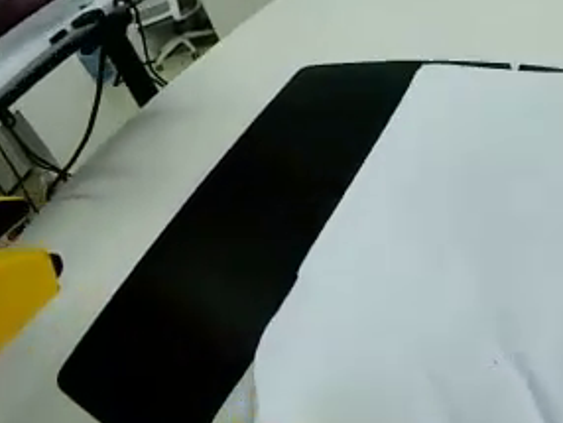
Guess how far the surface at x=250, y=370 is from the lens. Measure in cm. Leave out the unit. 15.8
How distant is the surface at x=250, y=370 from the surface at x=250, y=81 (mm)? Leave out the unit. 292
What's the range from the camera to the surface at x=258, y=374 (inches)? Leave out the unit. 6.1
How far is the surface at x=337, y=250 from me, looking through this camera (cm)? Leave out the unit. 18.9
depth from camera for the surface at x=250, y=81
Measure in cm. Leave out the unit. 38.1
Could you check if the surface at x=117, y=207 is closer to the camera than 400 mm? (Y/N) Y
